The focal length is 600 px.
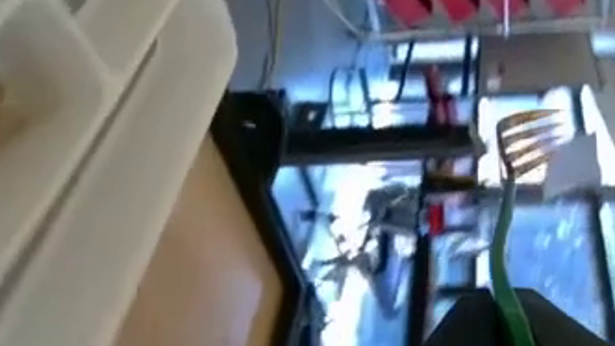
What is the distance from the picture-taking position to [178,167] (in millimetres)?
351

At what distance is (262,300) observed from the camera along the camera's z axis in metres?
0.571

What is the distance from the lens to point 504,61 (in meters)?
4.828

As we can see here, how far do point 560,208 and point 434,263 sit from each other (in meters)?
2.214

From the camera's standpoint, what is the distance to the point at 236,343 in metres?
0.516

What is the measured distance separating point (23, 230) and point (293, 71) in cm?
357.3

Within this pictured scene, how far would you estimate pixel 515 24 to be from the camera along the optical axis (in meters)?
4.840

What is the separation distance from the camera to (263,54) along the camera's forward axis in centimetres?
331.9

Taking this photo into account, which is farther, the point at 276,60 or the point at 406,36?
the point at 406,36

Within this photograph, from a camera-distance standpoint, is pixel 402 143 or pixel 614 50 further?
pixel 614 50

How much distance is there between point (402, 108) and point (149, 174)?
4.725 metres

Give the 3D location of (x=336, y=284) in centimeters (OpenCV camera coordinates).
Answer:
(17.6, 65.4, 353.3)

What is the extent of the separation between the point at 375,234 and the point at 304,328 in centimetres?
299.6

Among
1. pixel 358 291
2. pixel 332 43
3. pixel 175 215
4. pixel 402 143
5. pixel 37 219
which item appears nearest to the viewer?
pixel 37 219

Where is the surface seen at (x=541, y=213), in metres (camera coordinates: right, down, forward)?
(1.723, 0.295, 4.198)

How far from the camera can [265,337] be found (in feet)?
1.886

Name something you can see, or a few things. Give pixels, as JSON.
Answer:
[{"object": "slim green handle", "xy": [506, 224]}]

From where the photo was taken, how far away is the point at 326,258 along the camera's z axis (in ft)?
11.948
